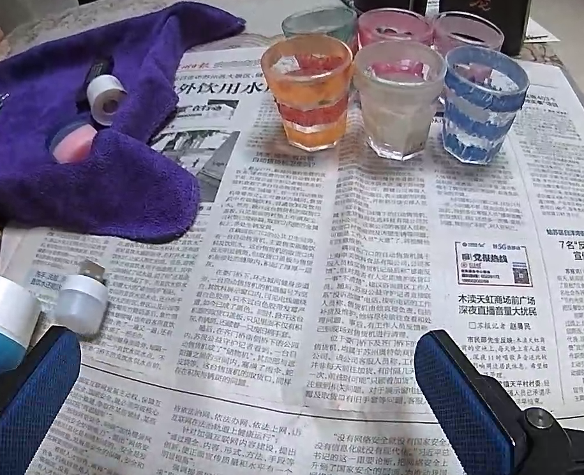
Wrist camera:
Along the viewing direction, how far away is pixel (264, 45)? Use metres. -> 0.306
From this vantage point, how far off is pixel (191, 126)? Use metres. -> 0.245
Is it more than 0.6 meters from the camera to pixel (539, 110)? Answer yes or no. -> No.
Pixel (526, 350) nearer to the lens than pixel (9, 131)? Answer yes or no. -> Yes.
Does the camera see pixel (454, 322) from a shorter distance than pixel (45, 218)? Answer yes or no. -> Yes.
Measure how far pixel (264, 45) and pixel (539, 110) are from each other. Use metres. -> 0.226
